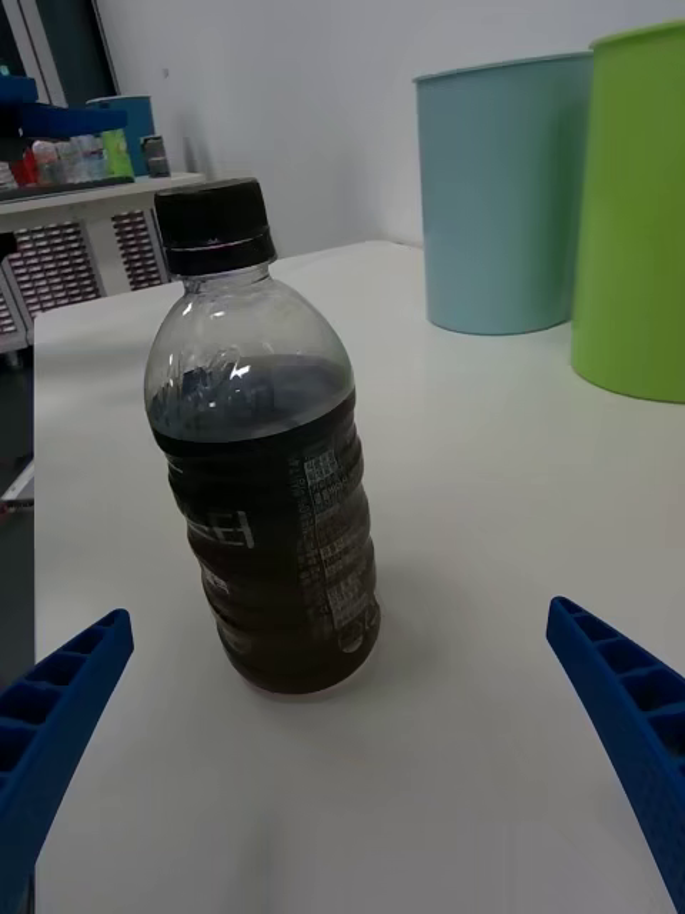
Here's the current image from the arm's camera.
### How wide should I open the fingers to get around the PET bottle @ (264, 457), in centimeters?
approx. 6.3 cm

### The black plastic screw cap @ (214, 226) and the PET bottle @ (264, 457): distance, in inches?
approx. 2.6 in

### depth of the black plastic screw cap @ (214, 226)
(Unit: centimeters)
approx. 15.2 cm

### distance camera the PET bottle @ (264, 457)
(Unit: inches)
approx. 6.5 in

